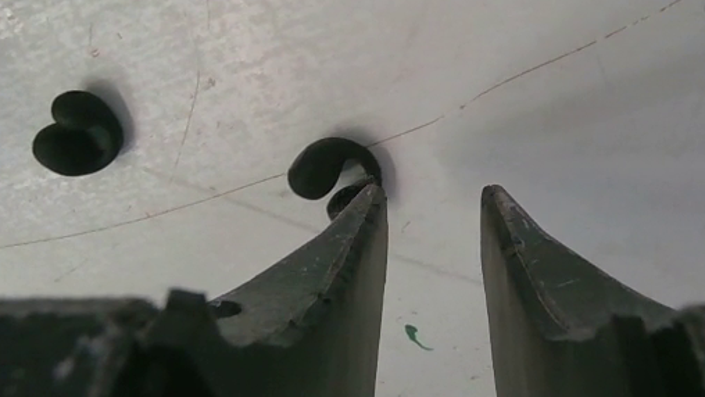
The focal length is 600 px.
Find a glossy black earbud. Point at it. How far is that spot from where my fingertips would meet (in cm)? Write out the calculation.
Where the fingertips would meet: pixel (430, 196), depth ≈ 14.9 cm
Glossy black earbud: pixel (79, 143), depth ≈ 17.8 cm
Forward = object depth − fingertip depth = 17.8 − 14.9 = 2.9 cm
Right of the fingertips ≈ -10.6 cm
Down from the fingertips ≈ -1.2 cm
Total distance = √(forward² + right² + down²) = √(2.9² + (-10.6)² + (-1.2)²) = 11.1 cm
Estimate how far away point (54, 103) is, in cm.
17.6
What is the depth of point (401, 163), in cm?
17.0
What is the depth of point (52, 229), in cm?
20.9
